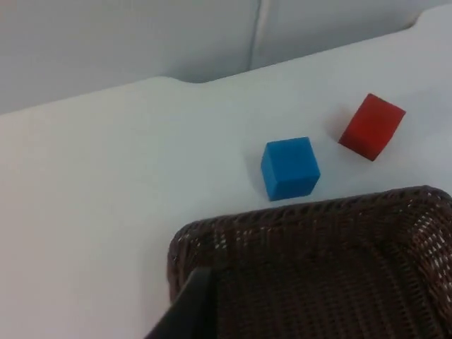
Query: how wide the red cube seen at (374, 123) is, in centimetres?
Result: 4.7 centimetres
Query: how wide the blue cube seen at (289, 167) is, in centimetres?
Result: 6.4 centimetres
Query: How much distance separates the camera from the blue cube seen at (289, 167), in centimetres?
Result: 45.7 centimetres
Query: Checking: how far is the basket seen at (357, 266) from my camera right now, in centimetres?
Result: 44.7 centimetres
